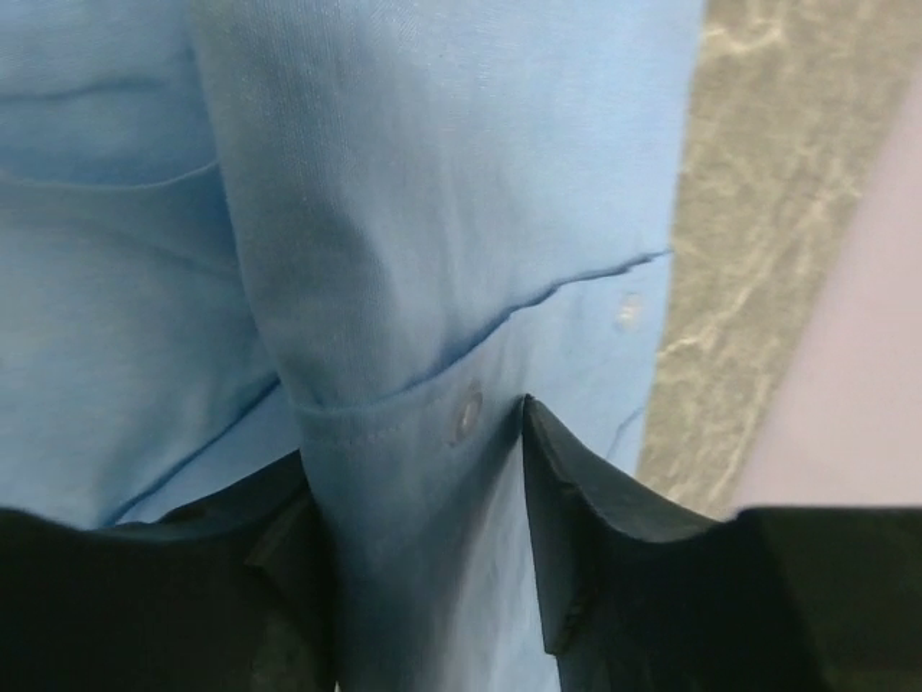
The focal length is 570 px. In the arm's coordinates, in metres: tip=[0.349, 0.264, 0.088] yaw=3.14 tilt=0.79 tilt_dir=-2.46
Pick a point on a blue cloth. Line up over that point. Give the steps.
Blue cloth: at (337, 208)
Where the gripper would land: (341, 336)
Offset right in the picture ≈ -0.030 m
Offset up in the picture ≈ 0.058 m
Picture right, in the arm's axes = (cos(yaw), sin(yaw)) = (cos(3.14), sin(3.14)) = (-1.000, 0.002)
Picture up, in the arm's axes = (-sin(yaw), cos(yaw)) = (-0.002, -1.000)
Move = offset right × picture right + offset up × picture up = -0.030 × (-1.000, 0.002) + 0.058 × (-0.002, -1.000) = (0.030, -0.058) m
New position = tip + move = (0.349, 0.264) + (0.030, -0.058) = (0.379, 0.206) m
Distance to move = √(0.030² + (-0.058)²) = 0.065 m
Already lined up (within 0.02 m)? 0.065 ≥ 0.02, so no
